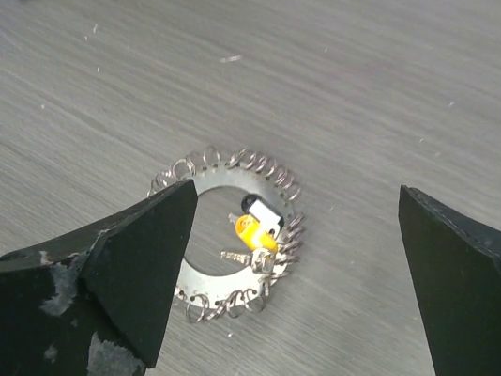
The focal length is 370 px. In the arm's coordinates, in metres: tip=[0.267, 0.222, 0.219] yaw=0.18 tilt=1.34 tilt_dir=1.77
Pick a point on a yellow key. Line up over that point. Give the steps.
Yellow key: at (255, 237)
Where the gripper would land: (312, 271)
Offset right in the picture ≈ -0.052 m
Offset up in the picture ≈ 0.029 m
Picture right, in the arm's axes = (cos(yaw), sin(yaw)) = (cos(0.18), sin(0.18)) = (0.984, 0.179)
Picture up, in the arm's axes = (-sin(yaw), cos(yaw)) = (-0.179, 0.984)
Move = offset right * picture right + offset up * picture up = -0.052 * (0.984, 0.179) + 0.029 * (-0.179, 0.984) = (-0.056, 0.019) m
Target = tip + move = (0.267, 0.222) + (-0.056, 0.019) = (0.211, 0.241) m
Length of the move = sqrt((-0.056)^2 + 0.019^2) = 0.059 m
Already lined up (within 0.02 m)? 0.059 >= 0.02, so no
